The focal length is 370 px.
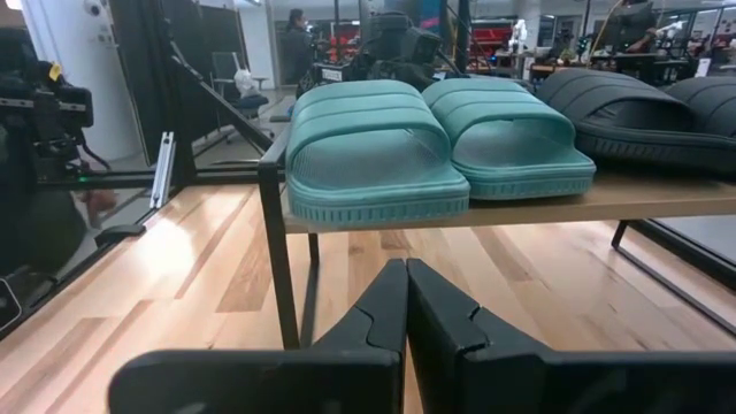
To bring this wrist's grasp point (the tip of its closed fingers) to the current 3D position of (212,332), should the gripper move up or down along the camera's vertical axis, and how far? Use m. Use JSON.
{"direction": "down", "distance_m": 0.096}

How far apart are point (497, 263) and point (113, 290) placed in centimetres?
43.6

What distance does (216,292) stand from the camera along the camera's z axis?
1.315ft

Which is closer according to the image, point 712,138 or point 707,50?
point 712,138

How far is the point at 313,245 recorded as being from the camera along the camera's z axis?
47.4cm

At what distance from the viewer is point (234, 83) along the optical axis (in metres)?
4.568

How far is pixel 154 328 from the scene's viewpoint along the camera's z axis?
34.8 centimetres

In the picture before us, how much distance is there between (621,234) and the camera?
48.6 centimetres

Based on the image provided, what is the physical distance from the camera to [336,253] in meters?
0.474

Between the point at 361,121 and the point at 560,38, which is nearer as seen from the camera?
the point at 361,121

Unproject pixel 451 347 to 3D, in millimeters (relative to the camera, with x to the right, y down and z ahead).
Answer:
(14, 24, 63)

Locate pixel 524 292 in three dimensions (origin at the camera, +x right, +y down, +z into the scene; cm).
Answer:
(16.3, 8.8, 38.7)

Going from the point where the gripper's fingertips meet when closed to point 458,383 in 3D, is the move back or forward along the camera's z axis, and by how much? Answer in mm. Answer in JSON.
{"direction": "back", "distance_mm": 48}

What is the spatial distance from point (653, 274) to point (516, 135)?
31.5cm

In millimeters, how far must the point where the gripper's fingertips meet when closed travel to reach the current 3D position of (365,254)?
363

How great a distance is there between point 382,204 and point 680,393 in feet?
0.472

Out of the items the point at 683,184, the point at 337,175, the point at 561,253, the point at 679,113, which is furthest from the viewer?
the point at 561,253

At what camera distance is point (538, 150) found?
0.731ft

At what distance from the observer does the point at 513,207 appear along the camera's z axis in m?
0.204

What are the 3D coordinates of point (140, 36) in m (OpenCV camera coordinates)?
(-0.383, -0.289, 0.618)

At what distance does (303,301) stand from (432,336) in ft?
1.070

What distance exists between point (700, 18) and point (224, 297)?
19.429 ft

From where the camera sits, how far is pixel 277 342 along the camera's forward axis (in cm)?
33.0

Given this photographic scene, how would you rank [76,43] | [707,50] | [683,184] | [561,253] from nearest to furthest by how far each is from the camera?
[683,184], [561,253], [76,43], [707,50]

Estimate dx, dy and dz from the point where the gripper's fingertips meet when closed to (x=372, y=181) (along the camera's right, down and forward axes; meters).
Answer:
(-0.009, -0.032, 0.078)

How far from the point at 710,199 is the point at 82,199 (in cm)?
86.1

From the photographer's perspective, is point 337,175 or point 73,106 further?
point 73,106
